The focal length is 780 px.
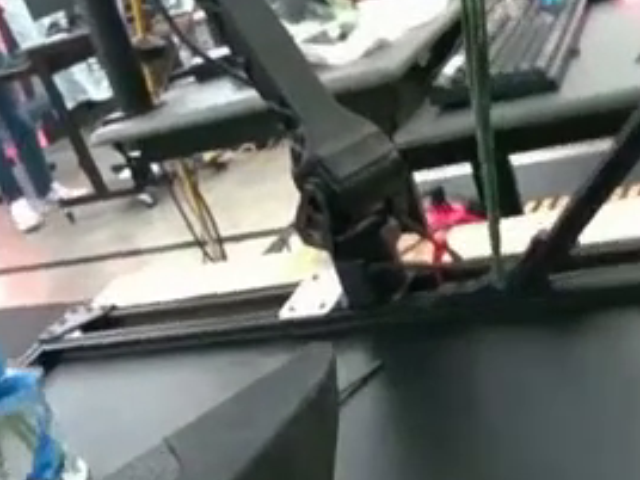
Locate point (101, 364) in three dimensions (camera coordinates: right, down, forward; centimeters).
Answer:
(-20.5, 11.9, 78.1)

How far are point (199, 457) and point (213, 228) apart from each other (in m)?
1.26

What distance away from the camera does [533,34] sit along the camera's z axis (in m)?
1.05

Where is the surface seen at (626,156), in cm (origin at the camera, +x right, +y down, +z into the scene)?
(21.4, -5.9, 51.6)

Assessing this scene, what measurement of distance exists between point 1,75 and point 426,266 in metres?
3.97

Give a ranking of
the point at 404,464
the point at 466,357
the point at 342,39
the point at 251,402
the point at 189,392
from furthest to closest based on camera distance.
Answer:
the point at 342,39 > the point at 189,392 > the point at 466,357 > the point at 404,464 > the point at 251,402

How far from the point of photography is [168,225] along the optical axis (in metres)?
3.86

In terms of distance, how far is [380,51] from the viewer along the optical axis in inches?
39.09

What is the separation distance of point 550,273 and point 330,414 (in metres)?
0.53

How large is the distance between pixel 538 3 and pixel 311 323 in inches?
31.71

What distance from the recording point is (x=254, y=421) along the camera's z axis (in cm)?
8.1

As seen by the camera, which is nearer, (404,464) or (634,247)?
(404,464)

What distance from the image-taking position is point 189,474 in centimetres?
7.0

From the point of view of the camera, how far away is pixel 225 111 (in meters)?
1.00

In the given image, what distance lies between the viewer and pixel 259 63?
2.041 feet

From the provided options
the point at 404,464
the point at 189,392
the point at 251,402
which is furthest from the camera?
the point at 189,392

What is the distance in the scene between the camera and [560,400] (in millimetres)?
493

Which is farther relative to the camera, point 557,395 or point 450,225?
point 450,225

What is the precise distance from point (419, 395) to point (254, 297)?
0.26 m

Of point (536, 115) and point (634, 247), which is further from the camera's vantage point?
point (536, 115)

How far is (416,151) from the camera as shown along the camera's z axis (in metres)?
0.92

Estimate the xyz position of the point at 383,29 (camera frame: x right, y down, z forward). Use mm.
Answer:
(91, -292, 1072)

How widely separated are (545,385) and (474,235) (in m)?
0.23
